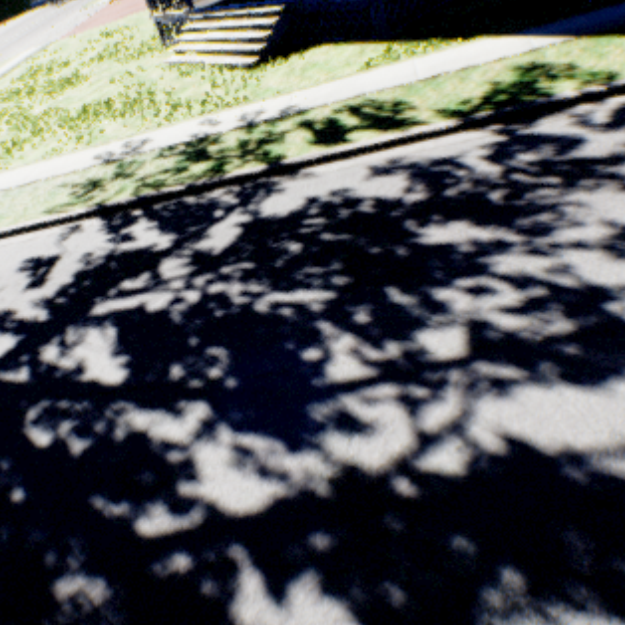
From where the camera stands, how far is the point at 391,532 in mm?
4479

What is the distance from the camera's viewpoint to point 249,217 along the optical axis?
337 inches

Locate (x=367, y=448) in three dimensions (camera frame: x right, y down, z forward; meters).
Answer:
(0.36, 1.00, 5.05)

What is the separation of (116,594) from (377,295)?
354 centimetres

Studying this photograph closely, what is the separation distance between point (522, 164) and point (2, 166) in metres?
11.9

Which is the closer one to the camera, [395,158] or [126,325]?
[126,325]

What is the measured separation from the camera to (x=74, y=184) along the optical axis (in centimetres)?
1132

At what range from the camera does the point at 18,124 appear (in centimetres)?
1728

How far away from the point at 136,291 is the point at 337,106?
16.7 feet

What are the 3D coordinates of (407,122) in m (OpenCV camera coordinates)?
(1.32, -2.79, 9.38)

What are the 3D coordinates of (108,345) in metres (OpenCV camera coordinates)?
(-2.32, 0.36, 6.96)

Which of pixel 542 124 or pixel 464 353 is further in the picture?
pixel 542 124

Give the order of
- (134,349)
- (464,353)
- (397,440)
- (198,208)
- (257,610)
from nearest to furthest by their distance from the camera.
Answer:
1. (257,610)
2. (397,440)
3. (464,353)
4. (134,349)
5. (198,208)

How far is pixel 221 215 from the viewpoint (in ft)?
29.0

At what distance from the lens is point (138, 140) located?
488 inches

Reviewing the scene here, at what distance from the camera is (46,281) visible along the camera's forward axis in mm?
8638

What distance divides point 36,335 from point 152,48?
52.4 ft

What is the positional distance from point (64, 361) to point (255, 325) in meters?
2.27

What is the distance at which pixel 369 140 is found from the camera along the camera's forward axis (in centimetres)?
924

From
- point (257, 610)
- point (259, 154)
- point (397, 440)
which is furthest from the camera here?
point (259, 154)

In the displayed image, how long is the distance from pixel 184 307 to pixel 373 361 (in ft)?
8.13

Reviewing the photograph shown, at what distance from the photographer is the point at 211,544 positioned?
468 cm

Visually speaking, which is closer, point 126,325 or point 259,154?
point 126,325
